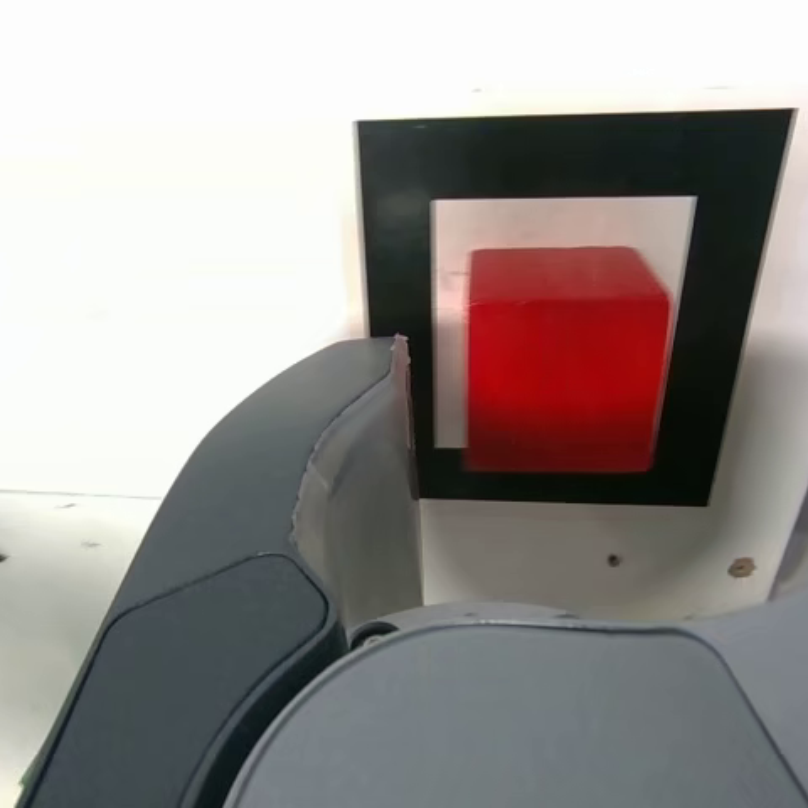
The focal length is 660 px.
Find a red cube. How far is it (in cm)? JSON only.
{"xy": [566, 324], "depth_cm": 13.0}
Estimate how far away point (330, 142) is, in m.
0.155
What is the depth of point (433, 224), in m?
0.162
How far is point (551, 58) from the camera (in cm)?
14.2
